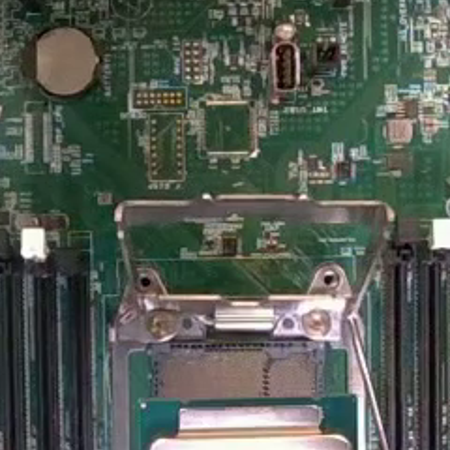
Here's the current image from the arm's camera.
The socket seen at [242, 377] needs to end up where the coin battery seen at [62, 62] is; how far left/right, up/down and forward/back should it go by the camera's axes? left: 5.3 centimeters / up: 9.4 centimeters / back: 0.4 centimeters
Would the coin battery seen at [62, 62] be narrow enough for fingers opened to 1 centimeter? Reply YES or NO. NO
